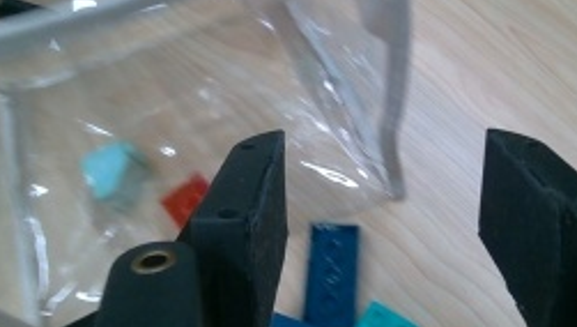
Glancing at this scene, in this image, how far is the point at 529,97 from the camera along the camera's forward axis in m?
0.346

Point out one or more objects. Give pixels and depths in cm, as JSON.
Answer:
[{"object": "bag", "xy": [205, 31], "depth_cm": 41.4}, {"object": "dark blue brick", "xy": [334, 272], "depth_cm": 30.4}]

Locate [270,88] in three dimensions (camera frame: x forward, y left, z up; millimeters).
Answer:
(380, 13, 57)

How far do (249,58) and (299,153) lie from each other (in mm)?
95

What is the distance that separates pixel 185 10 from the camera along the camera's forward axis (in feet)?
1.403

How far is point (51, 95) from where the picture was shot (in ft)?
1.333

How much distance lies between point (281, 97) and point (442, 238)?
0.154 meters

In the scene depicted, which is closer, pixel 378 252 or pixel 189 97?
pixel 378 252

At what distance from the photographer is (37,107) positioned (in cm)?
40.4

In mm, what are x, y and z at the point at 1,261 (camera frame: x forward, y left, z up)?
(352, 186, -63)

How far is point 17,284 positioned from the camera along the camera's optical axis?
13.51 inches

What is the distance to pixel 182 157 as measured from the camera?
36.6 cm

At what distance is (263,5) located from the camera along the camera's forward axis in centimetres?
41.8

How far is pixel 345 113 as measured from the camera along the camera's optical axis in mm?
362

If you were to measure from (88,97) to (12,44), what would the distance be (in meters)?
0.255

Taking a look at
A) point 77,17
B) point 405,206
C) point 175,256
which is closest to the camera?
point 175,256

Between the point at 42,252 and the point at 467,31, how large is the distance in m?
0.344

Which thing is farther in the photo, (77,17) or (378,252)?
(378,252)
